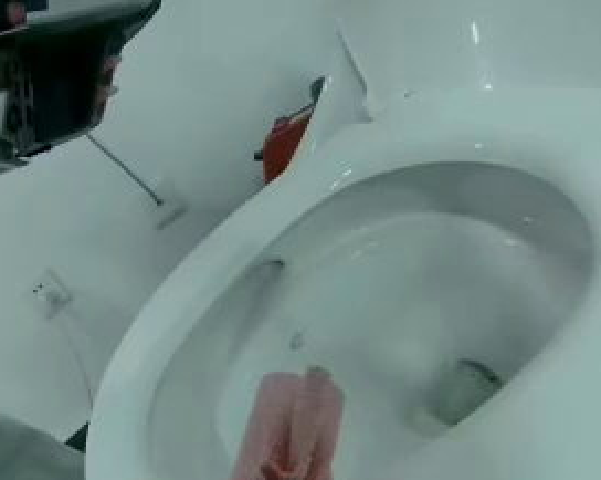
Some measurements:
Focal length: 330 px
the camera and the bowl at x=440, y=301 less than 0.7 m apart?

yes

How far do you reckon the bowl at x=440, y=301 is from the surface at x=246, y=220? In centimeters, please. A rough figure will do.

23 cm

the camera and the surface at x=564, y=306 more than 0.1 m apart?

yes

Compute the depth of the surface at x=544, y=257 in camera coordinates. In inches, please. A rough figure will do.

10 in

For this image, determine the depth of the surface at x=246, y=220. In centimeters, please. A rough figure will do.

32 cm

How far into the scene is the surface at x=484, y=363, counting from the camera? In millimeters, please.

352 mm

